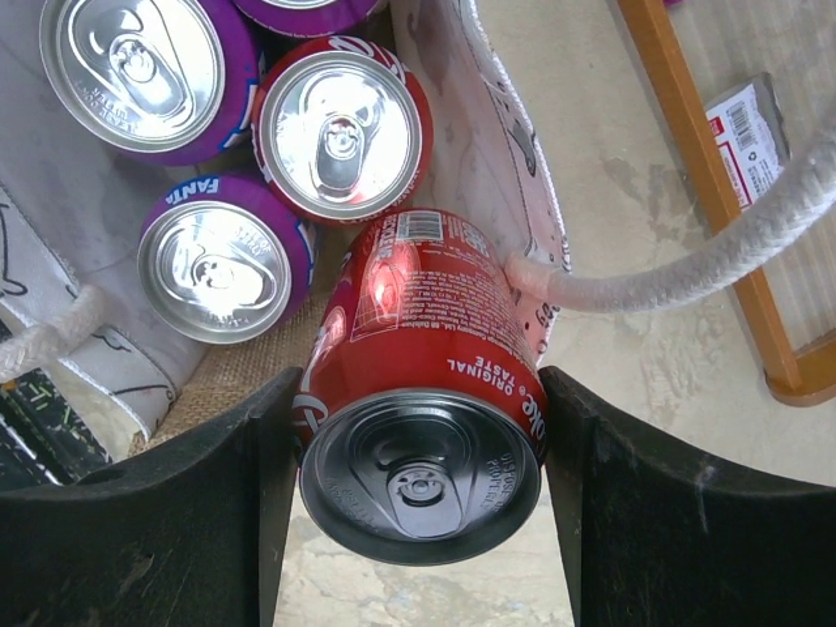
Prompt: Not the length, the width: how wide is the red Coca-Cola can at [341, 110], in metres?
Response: 0.060 metres

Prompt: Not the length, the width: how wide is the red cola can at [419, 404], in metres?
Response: 0.057 metres

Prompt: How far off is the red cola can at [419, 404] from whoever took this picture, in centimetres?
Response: 10.6 centimetres

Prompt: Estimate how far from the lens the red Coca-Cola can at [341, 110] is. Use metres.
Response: 0.168 metres

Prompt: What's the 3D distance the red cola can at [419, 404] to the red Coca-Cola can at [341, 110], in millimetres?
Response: 110 millimetres

